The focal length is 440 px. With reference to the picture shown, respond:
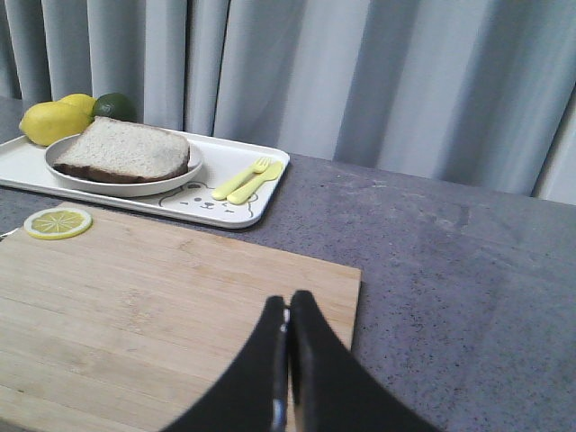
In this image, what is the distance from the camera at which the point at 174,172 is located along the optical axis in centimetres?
53.6

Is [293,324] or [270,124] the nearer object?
[293,324]

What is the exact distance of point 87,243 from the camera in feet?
1.376

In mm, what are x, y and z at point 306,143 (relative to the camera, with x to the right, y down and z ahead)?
(38, -111, 792)

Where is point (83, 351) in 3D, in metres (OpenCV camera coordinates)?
(-0.138, 0.100, 0.306)

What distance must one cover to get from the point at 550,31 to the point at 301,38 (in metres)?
0.367

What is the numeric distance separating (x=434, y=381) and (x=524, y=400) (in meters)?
0.066

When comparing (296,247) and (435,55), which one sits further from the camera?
(435,55)

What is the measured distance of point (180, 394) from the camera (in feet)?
0.928

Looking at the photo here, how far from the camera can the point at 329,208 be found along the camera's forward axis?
58.7cm

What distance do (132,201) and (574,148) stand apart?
25.09 inches

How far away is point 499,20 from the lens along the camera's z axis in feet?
2.121

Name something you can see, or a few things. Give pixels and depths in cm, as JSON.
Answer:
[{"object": "wooden cutting board", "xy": [163, 307], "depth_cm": 35.3}]

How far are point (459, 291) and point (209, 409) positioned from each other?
0.432 metres

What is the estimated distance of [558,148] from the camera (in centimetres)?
69.1

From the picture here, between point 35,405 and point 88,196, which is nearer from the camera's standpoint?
point 35,405

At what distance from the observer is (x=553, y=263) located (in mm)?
528

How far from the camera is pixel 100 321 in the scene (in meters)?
0.333
